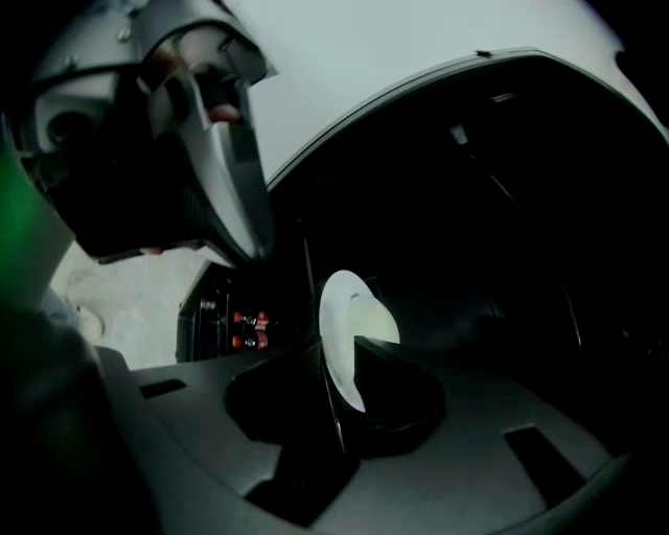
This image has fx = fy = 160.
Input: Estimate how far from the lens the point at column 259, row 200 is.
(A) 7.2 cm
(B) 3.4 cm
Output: (A)
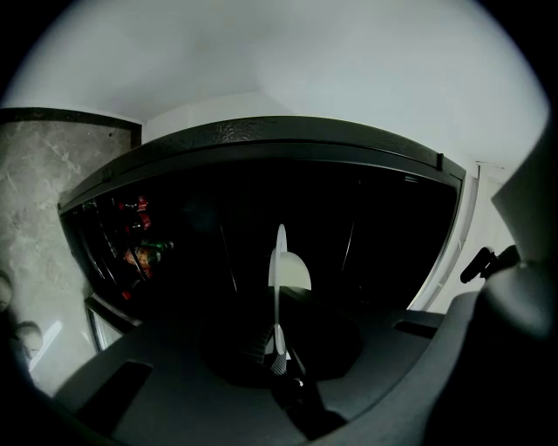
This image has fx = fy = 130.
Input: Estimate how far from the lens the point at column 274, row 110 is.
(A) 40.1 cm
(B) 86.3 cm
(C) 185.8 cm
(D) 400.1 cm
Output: (A)
